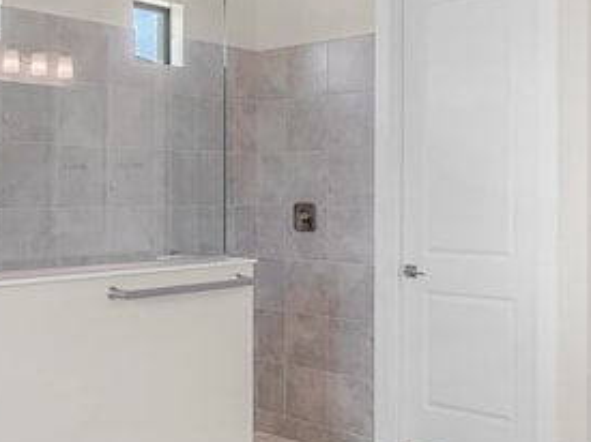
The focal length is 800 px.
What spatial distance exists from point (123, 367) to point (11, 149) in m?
0.75

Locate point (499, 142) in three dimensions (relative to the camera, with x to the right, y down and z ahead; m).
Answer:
(0.90, -0.35, 3.68)

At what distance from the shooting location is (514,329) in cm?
367

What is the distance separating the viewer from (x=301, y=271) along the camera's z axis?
14.0 feet

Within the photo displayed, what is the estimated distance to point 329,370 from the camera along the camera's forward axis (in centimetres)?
417

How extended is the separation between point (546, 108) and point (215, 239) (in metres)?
1.53

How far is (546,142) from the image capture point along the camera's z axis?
3.42 metres

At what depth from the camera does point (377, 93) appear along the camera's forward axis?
3929 millimetres

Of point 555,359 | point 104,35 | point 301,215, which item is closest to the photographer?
point 104,35

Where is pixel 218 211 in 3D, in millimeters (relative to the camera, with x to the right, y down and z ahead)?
(-284, -35, 2865)

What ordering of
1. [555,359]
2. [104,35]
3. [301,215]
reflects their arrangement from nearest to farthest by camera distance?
[104,35] → [555,359] → [301,215]

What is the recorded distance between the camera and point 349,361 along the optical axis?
13.4 ft

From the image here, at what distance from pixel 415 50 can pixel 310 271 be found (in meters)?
1.24

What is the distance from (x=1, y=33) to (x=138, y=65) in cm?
51

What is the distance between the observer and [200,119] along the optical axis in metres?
2.81

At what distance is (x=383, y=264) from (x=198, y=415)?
5.08 ft

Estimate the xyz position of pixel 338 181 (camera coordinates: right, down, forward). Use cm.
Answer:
(21, -20, 410)

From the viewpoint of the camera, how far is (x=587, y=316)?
335cm

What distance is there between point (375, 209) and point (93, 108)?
1.84 meters

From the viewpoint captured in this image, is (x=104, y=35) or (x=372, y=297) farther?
(x=372, y=297)

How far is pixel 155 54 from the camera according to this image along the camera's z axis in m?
2.67

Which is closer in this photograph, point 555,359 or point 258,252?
point 555,359

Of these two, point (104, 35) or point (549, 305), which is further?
point (549, 305)
